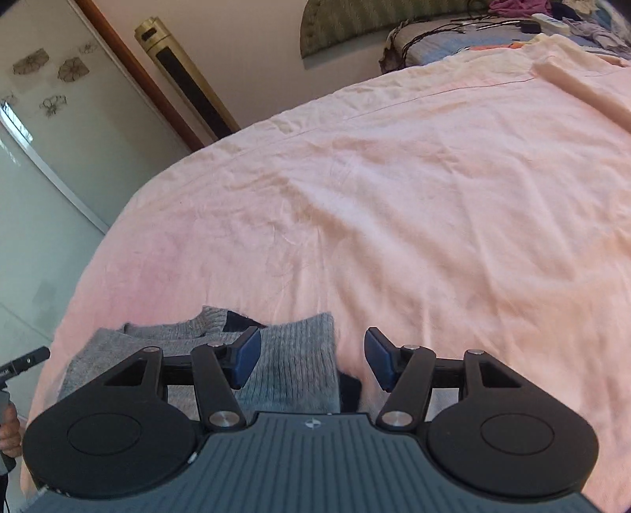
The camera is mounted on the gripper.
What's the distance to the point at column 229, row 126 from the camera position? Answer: About 118.3 centimetres.
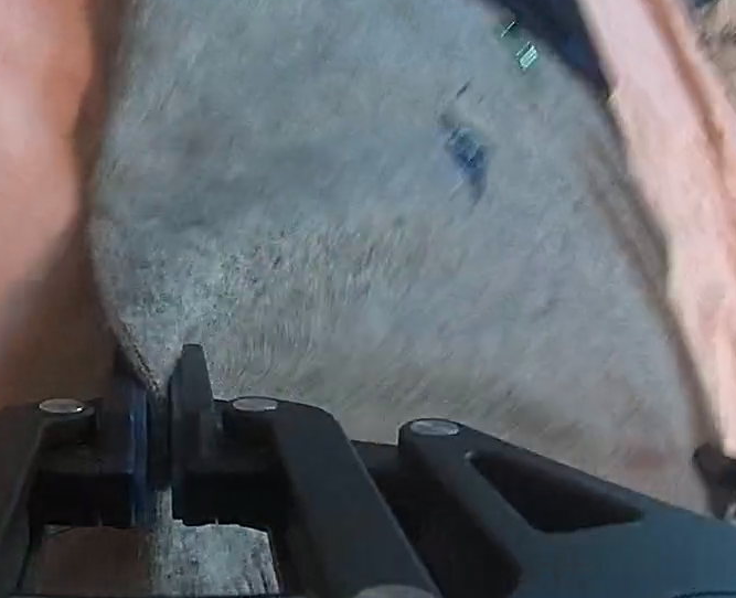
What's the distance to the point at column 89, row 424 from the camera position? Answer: About 10.1 centimetres.
